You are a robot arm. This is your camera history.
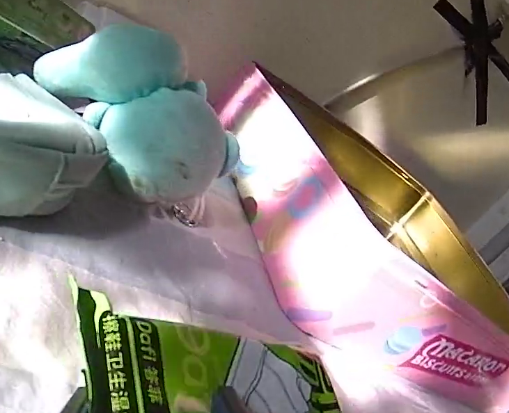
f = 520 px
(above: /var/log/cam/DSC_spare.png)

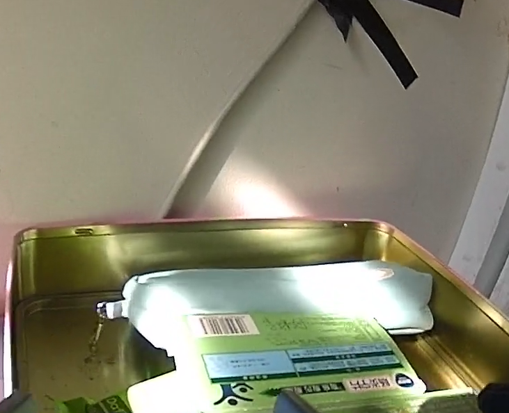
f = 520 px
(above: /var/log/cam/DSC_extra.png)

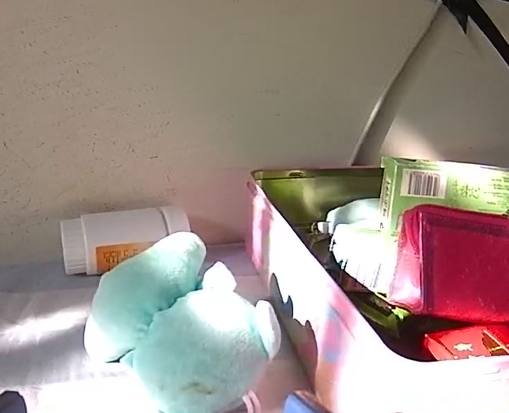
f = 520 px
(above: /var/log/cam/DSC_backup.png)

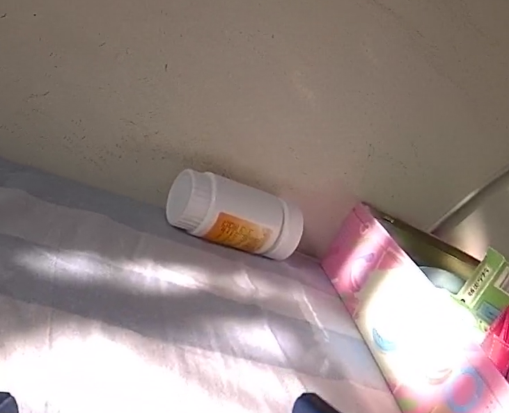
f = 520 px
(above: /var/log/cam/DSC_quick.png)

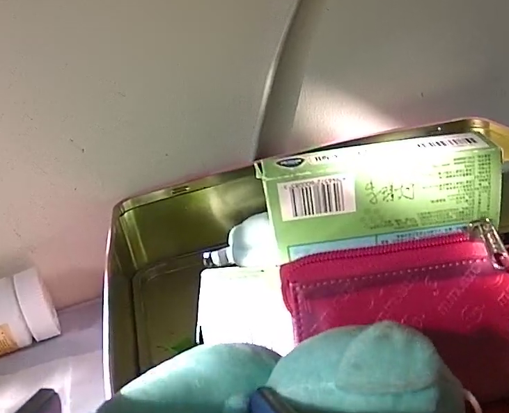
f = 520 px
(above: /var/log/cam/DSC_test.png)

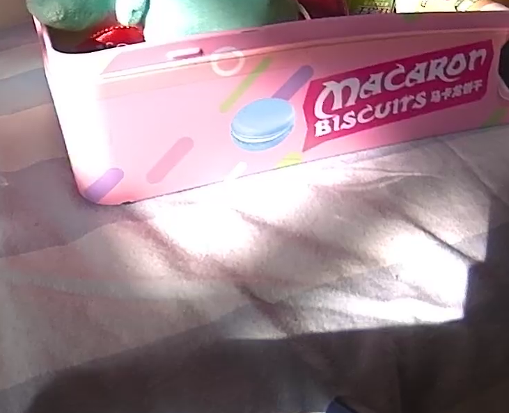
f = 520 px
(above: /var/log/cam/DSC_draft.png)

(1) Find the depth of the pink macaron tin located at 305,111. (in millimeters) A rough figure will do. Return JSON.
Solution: {"answer_mm": 220}
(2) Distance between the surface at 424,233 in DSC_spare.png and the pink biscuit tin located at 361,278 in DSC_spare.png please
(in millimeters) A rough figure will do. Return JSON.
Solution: {"answer_mm": 383}
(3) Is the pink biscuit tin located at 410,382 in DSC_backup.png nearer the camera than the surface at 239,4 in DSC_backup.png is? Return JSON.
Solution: {"answer": true}
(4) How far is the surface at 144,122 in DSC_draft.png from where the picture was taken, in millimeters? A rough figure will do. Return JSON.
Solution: {"answer_mm": 194}
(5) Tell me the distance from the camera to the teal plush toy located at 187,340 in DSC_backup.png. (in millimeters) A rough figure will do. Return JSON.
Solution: {"answer_mm": 240}
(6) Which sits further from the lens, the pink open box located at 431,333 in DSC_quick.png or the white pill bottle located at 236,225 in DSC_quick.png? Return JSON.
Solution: {"answer": "white pill bottle"}
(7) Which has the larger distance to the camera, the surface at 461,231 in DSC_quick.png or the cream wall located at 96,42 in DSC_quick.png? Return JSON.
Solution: {"answer": "surface at 461,231 in DSC_quick.png"}
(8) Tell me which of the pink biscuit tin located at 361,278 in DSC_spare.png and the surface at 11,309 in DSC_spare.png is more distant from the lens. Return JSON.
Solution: {"answer": "pink biscuit tin located at 361,278 in DSC_spare.png"}
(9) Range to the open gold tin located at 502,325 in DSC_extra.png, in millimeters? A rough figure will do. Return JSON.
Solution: {"answer_mm": 321}
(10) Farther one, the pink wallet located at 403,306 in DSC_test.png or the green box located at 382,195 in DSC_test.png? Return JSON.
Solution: {"answer": "green box"}
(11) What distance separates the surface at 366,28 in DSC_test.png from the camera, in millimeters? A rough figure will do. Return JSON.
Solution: {"answer_mm": 375}
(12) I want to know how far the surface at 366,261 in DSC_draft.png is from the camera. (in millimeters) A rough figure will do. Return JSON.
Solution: {"answer_mm": 196}
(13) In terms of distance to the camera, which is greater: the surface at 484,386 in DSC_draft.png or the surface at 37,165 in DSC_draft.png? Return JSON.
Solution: {"answer": "surface at 37,165 in DSC_draft.png"}
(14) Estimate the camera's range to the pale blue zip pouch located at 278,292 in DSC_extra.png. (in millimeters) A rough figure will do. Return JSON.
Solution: {"answer_mm": 328}
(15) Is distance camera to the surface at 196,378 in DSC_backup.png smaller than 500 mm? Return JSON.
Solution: {"answer": true}
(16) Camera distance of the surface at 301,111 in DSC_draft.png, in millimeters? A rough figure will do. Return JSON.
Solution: {"answer_mm": 219}
